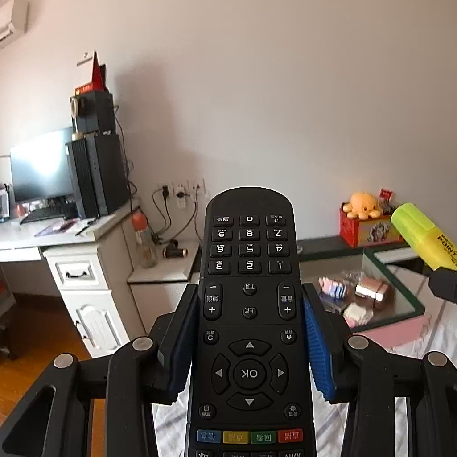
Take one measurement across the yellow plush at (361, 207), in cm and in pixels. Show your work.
Physical size ≈ 14.1 cm
Edges: (359, 191), (363, 220)
Size in the image = √((363 - 359)² + (220 - 191)²) = 29 px
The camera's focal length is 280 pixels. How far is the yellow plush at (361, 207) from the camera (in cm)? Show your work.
Distance = focal length × physical size / size in the image = 280 × 14.1 / 29 = 136.1 cm
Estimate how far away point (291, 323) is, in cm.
9.6
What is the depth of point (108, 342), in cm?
107.0
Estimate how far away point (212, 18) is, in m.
1.15
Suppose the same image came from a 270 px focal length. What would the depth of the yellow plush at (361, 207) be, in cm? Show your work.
Distance = focal length × physical size / size in the image = 270 × 14.1 / 29 = 131.3 cm
